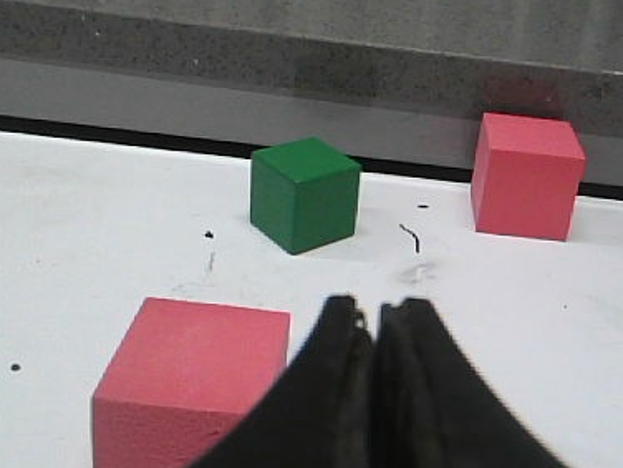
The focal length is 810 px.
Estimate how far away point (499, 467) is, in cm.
7.6
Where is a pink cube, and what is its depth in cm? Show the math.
Pixel: (527, 158)
Endpoints: (521, 234), (534, 117)
Apparent size = √((534 - 521)² + (234 - 117)²) = 118 px
True size ≈ 8.0 cm
Distance = focal length · true size / apparent size = 810 · 8.0 / 118 = 54.9 cm
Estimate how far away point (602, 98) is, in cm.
55.9
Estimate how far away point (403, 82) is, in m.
0.560
